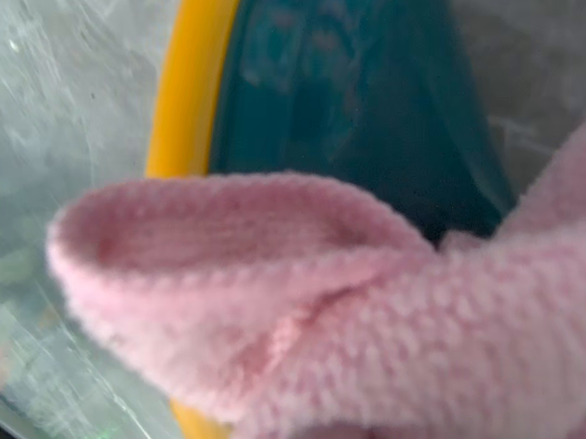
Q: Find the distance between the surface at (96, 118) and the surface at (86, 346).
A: Roughly 15.1 centimeters.
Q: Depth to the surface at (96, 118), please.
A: Close to 20.7 centimeters.
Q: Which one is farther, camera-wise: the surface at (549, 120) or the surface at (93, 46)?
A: The surface at (93, 46) is more distant.
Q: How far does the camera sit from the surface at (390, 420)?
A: I'd say 6.7 centimeters.
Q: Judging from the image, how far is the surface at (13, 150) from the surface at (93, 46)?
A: Best guess: 9.7 centimeters.
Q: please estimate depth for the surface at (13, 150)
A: 25.6 centimeters, roughly.
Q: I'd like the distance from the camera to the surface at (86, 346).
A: I'd estimate 29.9 centimeters.
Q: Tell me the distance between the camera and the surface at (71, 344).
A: About 30.9 centimeters from the camera.
